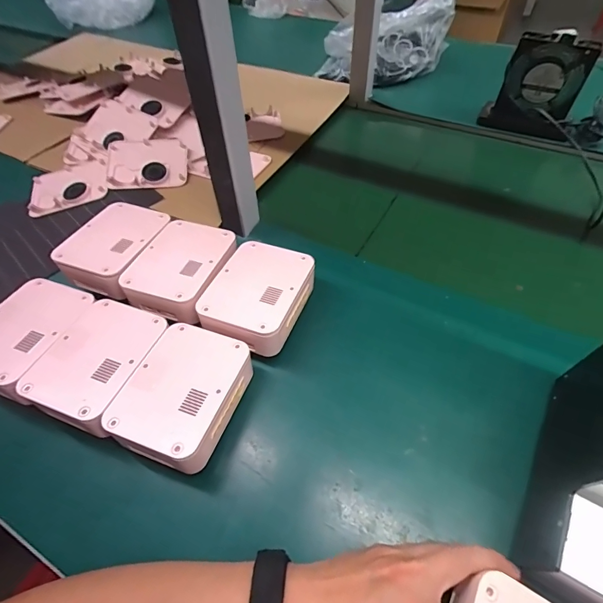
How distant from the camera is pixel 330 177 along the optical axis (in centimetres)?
62.2

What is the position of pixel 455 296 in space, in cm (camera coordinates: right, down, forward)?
(19.1, -0.7, 46.4)

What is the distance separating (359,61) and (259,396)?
0.65m

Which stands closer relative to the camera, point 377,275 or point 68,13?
point 377,275

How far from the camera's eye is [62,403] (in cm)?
34.7

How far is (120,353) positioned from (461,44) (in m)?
1.00

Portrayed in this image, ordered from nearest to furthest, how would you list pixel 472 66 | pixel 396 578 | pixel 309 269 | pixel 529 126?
pixel 396 578 → pixel 309 269 → pixel 529 126 → pixel 472 66

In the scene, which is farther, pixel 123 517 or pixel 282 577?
pixel 123 517

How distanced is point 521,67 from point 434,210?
294 mm

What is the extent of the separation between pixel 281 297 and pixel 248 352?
0.07 m

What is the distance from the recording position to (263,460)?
37.0cm

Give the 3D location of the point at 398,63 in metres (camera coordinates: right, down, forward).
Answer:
(0.203, -0.498, 0.782)

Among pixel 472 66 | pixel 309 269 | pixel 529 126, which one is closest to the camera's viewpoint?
pixel 309 269

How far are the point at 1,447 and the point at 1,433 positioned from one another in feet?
0.05

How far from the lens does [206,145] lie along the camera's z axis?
0.43 m

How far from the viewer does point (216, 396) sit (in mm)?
352

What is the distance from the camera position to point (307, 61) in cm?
114.7

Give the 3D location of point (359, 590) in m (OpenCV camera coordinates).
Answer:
(0.039, 0.195, 0.252)

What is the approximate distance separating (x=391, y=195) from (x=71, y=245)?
0.45 meters

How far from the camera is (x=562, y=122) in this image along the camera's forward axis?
2.117ft

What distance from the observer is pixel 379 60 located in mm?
781

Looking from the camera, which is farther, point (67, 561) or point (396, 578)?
point (67, 561)

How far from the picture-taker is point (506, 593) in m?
0.25
